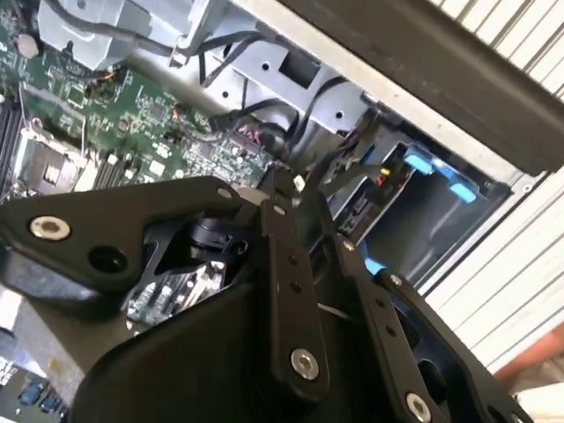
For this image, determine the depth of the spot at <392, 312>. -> 89 millimetres
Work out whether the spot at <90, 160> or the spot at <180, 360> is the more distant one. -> the spot at <90, 160>
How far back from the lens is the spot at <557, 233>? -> 374 millimetres
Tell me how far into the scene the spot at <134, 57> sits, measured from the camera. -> 328 millimetres
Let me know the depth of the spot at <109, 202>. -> 81 millimetres
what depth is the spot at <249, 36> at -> 222 millimetres
